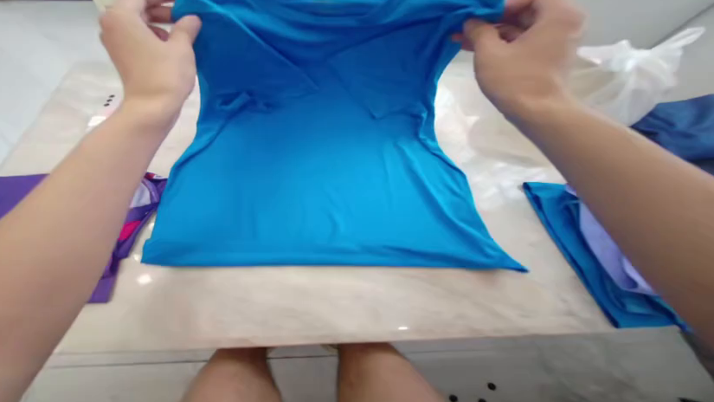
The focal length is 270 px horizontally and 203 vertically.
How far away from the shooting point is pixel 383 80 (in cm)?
42.4

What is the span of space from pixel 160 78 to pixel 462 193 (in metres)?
0.44

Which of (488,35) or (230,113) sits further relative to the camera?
(230,113)

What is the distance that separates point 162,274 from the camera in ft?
0.99

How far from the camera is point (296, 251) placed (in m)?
0.35

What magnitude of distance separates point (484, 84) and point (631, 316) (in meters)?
0.40

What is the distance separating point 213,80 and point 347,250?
0.37 m

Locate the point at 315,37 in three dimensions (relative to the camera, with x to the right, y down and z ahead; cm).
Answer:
(-5.2, -26.3, 31.2)

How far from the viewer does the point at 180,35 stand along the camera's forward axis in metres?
0.21

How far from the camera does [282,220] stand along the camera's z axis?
14.69 inches

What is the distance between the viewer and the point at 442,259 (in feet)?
1.31

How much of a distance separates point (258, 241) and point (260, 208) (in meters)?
0.07

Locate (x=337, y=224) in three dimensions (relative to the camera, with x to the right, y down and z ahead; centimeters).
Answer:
(-3.2, 4.5, 38.9)

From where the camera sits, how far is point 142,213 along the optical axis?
0.32m

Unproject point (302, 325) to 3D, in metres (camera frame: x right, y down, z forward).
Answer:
(-0.066, 0.193, 0.317)

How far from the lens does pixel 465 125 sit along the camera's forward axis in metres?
0.82

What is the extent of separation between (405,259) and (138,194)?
15.69 inches

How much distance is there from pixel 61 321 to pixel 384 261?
0.33 m

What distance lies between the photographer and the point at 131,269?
0.962ft
